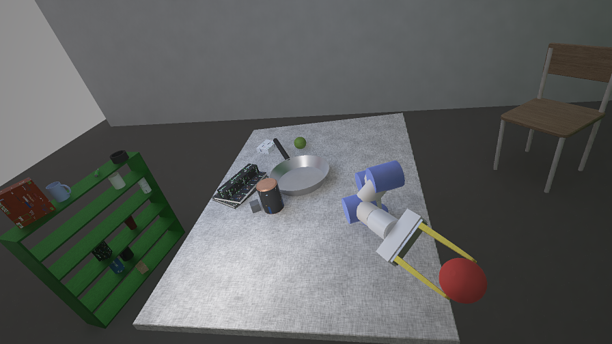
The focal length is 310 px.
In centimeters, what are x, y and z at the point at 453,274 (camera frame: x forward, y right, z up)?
(46.7, 22.6, -15.6)

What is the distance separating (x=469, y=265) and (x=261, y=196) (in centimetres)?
69.1

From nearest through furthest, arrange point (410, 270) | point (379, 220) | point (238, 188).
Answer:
point (410, 270) → point (379, 220) → point (238, 188)

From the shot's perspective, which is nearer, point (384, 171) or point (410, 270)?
point (410, 270)

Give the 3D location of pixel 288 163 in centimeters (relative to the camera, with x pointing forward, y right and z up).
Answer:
(127.4, -7.3, 3.6)

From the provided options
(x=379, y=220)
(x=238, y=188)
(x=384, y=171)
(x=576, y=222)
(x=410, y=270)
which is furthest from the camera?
(x=576, y=222)

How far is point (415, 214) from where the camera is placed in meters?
0.606

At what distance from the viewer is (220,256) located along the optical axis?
0.949 meters

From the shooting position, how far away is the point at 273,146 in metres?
1.456

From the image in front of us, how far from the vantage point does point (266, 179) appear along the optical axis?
1.059 metres

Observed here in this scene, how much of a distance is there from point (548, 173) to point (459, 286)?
238.5 cm

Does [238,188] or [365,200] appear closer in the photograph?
[365,200]

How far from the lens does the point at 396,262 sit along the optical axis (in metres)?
0.585

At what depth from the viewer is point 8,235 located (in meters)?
1.532

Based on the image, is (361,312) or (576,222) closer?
(361,312)

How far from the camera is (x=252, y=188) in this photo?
1188 mm

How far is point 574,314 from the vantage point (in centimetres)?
144.6

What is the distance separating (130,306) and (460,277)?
2.191m

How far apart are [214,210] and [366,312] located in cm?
68.2

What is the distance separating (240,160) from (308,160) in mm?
360

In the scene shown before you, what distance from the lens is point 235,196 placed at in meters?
1.162

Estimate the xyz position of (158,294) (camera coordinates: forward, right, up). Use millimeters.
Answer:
(874, -423, -351)

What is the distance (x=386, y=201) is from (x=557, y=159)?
1648 millimetres
